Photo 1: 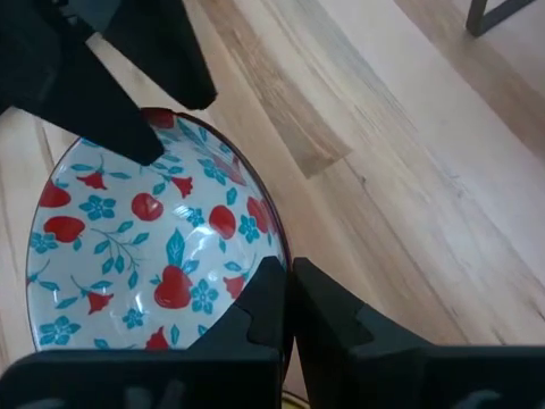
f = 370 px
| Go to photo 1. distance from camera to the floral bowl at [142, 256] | 17 cm |
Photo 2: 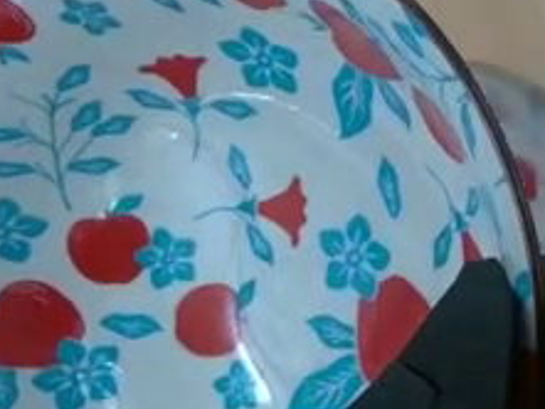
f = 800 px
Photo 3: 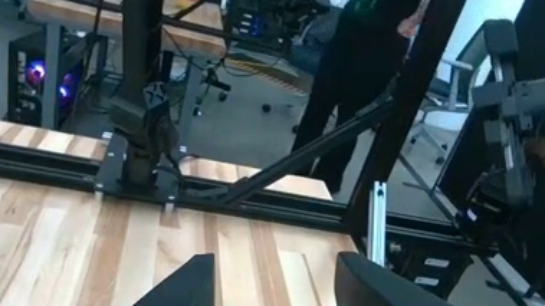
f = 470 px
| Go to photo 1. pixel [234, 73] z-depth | 33 cm |
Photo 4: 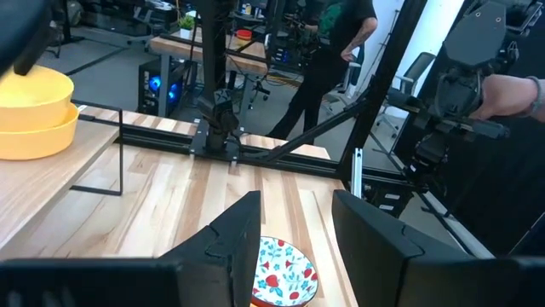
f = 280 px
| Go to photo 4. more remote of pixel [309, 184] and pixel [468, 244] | pixel [468, 244] |
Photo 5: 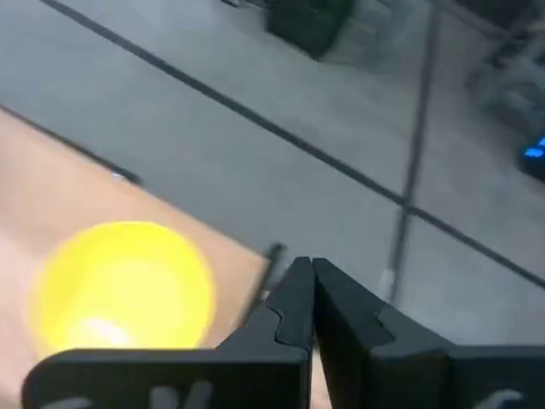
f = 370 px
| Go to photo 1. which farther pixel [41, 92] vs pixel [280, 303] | pixel [41, 92] |
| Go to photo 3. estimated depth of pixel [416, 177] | 356 cm |
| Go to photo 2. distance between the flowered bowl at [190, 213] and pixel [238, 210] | 1 cm |
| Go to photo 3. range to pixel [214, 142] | 304 cm |
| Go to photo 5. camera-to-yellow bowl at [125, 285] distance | 30 cm |
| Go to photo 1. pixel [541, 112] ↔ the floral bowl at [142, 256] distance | 26 cm |
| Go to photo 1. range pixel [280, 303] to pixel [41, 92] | 9 cm |
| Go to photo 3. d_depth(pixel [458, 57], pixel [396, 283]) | 359 cm |
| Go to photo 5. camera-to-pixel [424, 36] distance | 358 cm |
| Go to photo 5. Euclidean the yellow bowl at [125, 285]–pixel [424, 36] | 403 cm |
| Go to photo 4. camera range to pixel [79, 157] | 37 cm |
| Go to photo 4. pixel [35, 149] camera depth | 33 cm |
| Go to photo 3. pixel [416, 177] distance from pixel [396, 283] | 363 cm |
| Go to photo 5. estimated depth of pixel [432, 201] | 219 cm |
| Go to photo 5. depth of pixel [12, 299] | 28 cm |
